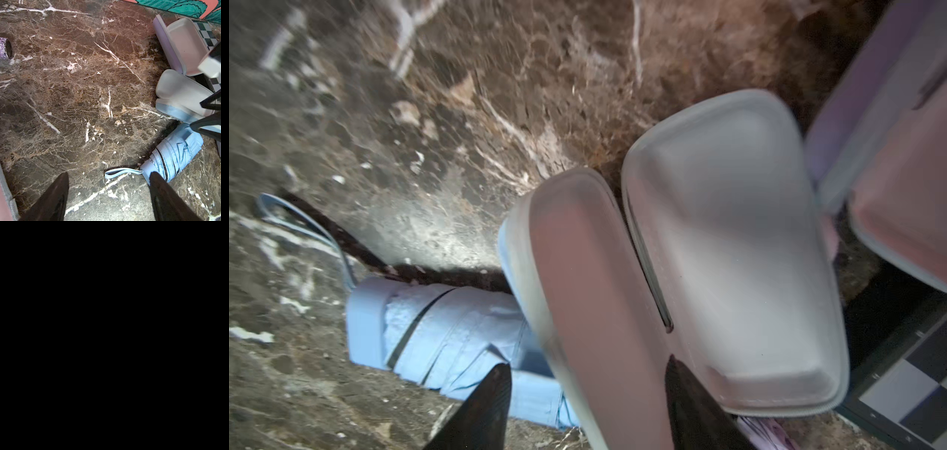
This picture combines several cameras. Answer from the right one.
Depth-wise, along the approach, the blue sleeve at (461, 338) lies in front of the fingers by 3.8 cm.
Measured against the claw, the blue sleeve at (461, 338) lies left.
